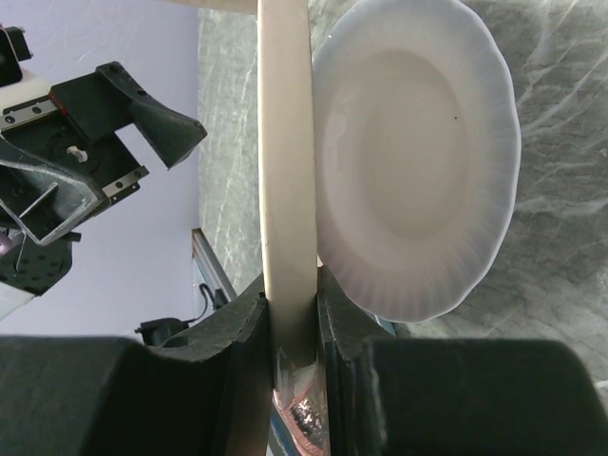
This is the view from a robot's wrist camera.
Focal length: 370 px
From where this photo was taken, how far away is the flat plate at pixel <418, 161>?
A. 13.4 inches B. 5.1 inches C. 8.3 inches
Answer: C. 8.3 inches
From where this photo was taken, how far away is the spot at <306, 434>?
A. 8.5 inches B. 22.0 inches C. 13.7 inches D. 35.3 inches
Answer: C. 13.7 inches
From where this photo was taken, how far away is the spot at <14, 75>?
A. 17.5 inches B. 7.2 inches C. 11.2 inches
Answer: C. 11.2 inches
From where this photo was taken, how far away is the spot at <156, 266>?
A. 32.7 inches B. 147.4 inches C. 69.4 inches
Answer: A. 32.7 inches
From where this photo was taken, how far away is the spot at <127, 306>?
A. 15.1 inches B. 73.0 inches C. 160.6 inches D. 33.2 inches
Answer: D. 33.2 inches
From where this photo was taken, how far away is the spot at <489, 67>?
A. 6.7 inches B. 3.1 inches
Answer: A. 6.7 inches
